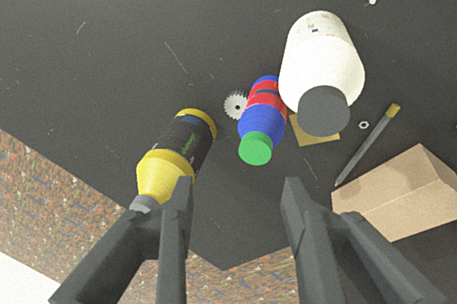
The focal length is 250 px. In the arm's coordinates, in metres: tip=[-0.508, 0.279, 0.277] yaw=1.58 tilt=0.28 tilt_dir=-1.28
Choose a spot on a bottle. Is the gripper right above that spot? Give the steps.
Bottle: pixel (262, 121)
Where the gripper would land: (278, 50)
Gap right in the image ≈ 0.000 m
Gap up in the image ≈ -0.036 m
Image right, in the arm's axes = (cos(yaw), sin(yaw)) = (cos(1.58), sin(1.58)) = (-0.009, 1.000)
Image up, in the arm's axes = (-sin(yaw), cos(yaw)) = (-1.000, -0.009)
Move = gap right × image right + gap up × image up = 0.000 × (-0.009, 1.000) + (-0.036) × (-1.000, -0.009) = (0.036, 0.000) m
Goal = tip + move = (-0.508, 0.279) + (0.036, 0.000) = (-0.472, 0.279) m
Distance to move = √(0.036² + 0.000²) = 0.036 m
Lined up (within 0.02 m)? 0.036 ≥ 0.02, so no
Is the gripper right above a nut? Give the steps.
Nut: pixel (363, 125)
Where the gripper would land: (278, 50)
Gap right in the image ≈ 0.118 m
Gap up in the image ≈ -0.080 m
Image right, in the arm's axes = (cos(yaw), sin(yaw)) = (cos(1.58), sin(1.58)) = (-0.009, 1.000)
Image up, in the arm's axes = (-sin(yaw), cos(yaw)) = (-1.000, -0.009)
Move = gap right × image right + gap up × image up = 0.118 × (-0.009, 1.000) + (-0.080) × (-1.000, -0.009) = (0.079, 0.119) m
Goal = tip + move = (-0.508, 0.279) + (0.079, 0.119) = (-0.429, 0.398) m
Distance to move = √(0.079² + 0.119²) = 0.143 m
Lined up (within 0.02 m)? 0.143 ≥ 0.02, so no
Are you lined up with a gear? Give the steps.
Gear: pixel (236, 103)
Where the gripper would land: (278, 50)
Gap right in the image ≈ -0.043 m
Gap up in the image ≈ -0.070 m
Image right, in the arm's axes = (cos(yaw), sin(yaw)) = (cos(1.58), sin(1.58)) = (-0.009, 1.000)
Image up, in the arm's axes = (-sin(yaw), cos(yaw)) = (-1.000, -0.009)
Move = gap right × image right + gap up × image up = -0.043 × (-0.009, 1.000) + (-0.070) × (-1.000, -0.009) = (0.070, -0.042) m
Goal = tip + move = (-0.508, 0.279) + (0.070, -0.042) = (-0.438, 0.237) m
Distance to move = √(0.070² + (-0.042)²) = 0.082 m
Lined up (within 0.02 m)? 0.082 ≥ 0.02, so no
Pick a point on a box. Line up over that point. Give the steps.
Box: pixel (406, 195)
Where the gripper would land: (278, 50)
Gap right in the image ≈ 0.170 m
Gap up in the image ≈ -0.126 m
Image right, in the arm's axes = (cos(yaw), sin(yaw)) = (cos(1.58), sin(1.58)) = (-0.009, 1.000)
Image up, in the arm's axes = (-sin(yaw), cos(yaw)) = (-1.000, -0.009)
Move = gap right × image right + gap up × image up = 0.170 × (-0.009, 1.000) + (-0.126) × (-1.000, -0.009) = (0.124, 0.171) m
Goal = tip + move = (-0.508, 0.279) + (0.124, 0.171) = (-0.384, 0.450) m
Distance to move = √(0.124² + 0.171²) = 0.211 m
Lined up before the move (within 0.02 m)? 0.211 ≥ 0.02, so no
